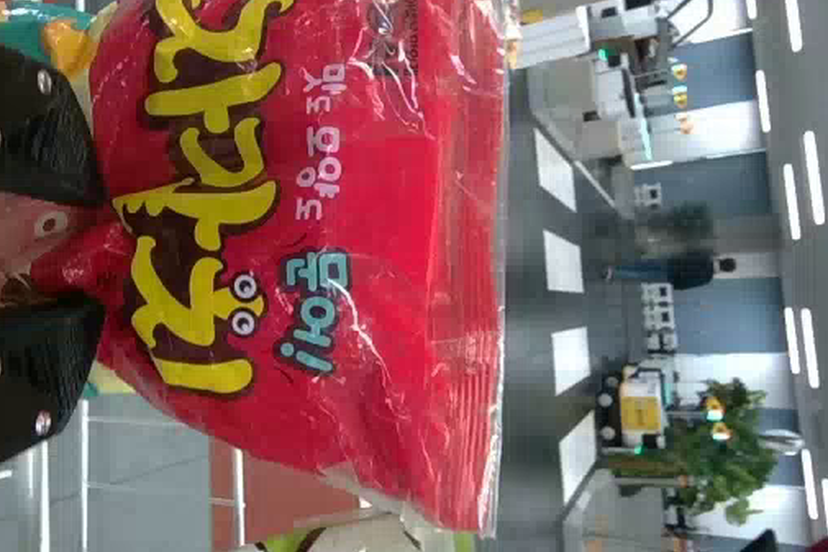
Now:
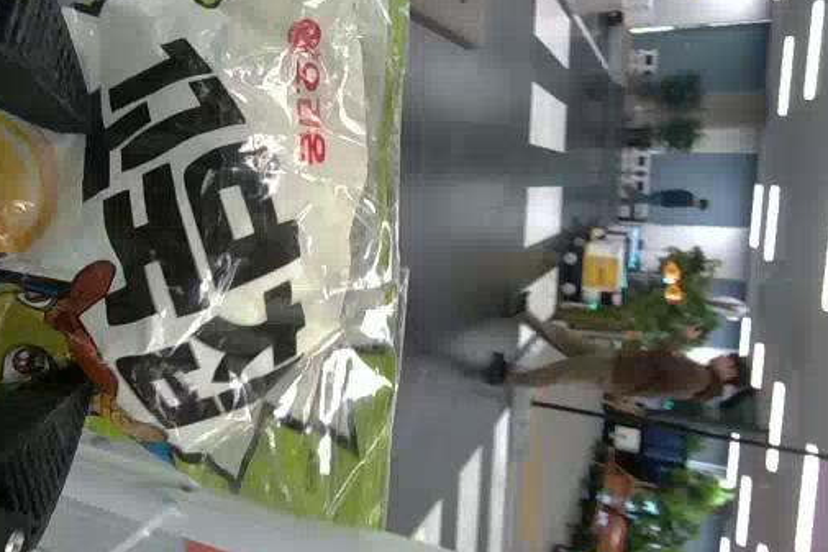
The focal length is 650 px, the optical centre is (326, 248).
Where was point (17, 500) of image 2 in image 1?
on the gripper
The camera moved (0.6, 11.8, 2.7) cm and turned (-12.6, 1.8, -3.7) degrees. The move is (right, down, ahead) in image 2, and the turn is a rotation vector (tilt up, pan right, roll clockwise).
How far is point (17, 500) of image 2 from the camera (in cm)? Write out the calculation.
Match in image 1: it moves with the camera, so can't triangulate
Depth ≈ 12.5 cm
